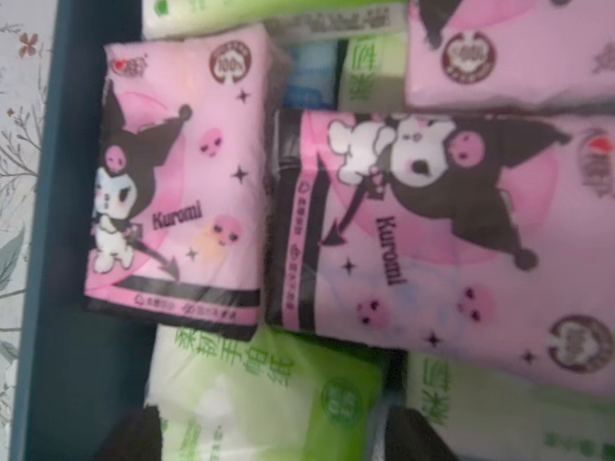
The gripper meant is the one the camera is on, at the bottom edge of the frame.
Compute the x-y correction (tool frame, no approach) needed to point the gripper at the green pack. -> Left: 0.3 centimetres, then down: 3.2 centimetres.
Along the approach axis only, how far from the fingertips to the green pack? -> 1.7 centimetres.
